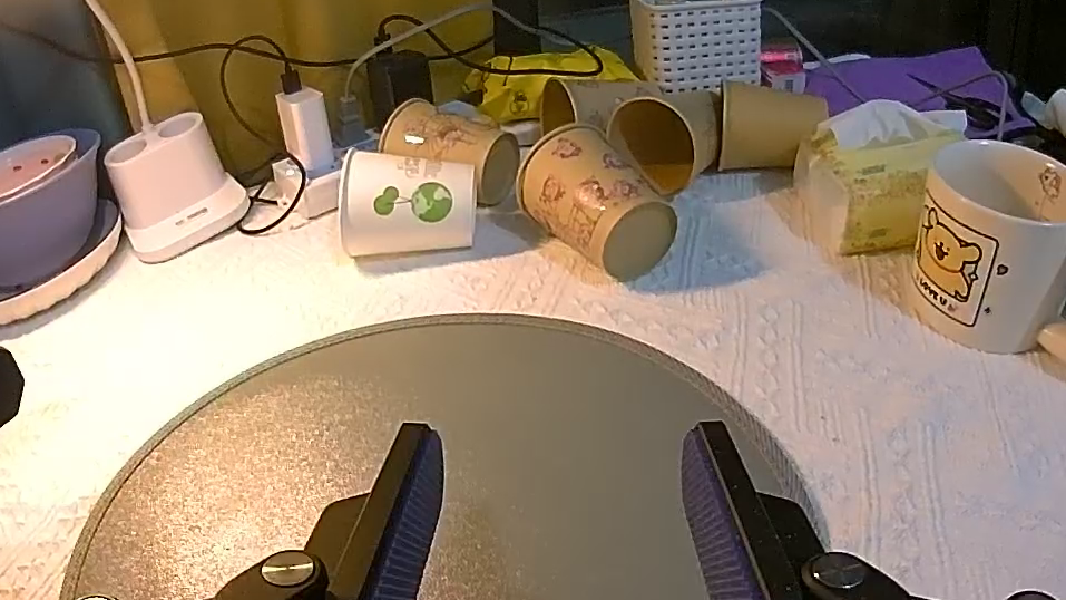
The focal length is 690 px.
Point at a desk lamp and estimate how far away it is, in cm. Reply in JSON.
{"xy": [177, 196], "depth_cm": 47.9}
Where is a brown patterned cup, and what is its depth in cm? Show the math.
Pixel: (592, 196)
Edges: (535, 143), (655, 263)
Size in the image = √((655 - 535)² + (263 - 143)²) = 170 px
Real size ≈ 10.0 cm
Distance from the camera = focal length · real size / size in the image = 690 · 10.0 / 170 = 40.6 cm
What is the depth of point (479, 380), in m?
0.326
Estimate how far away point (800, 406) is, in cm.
29.7
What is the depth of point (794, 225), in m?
0.429
